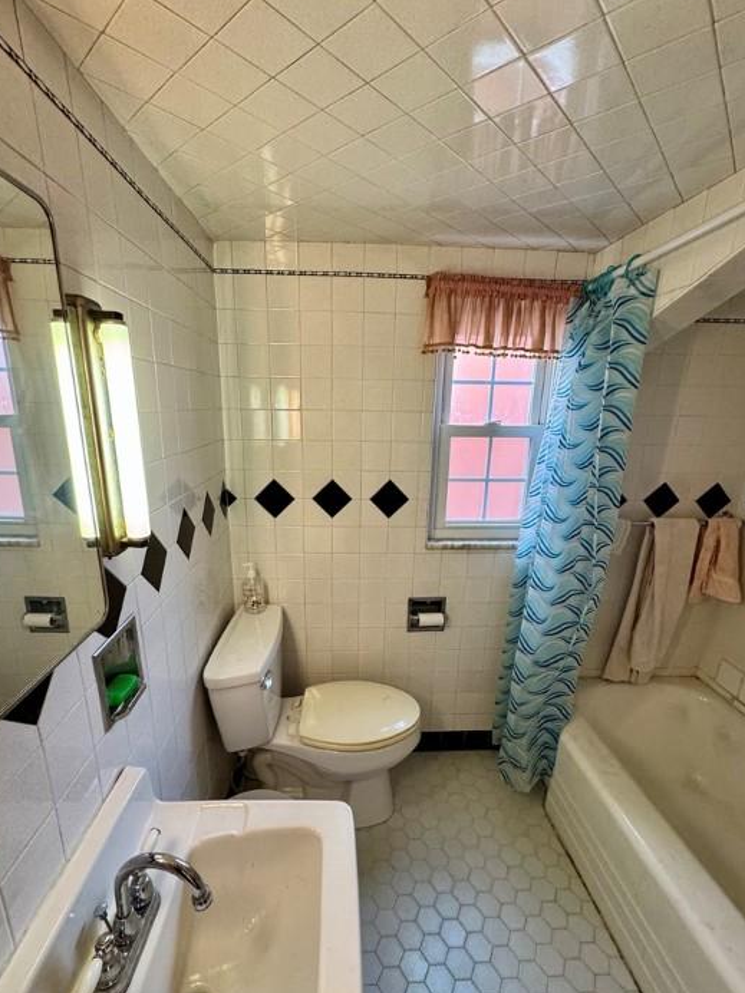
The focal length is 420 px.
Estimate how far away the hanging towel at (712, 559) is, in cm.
176.4
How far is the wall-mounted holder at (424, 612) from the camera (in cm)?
187.2
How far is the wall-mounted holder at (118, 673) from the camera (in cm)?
86.8
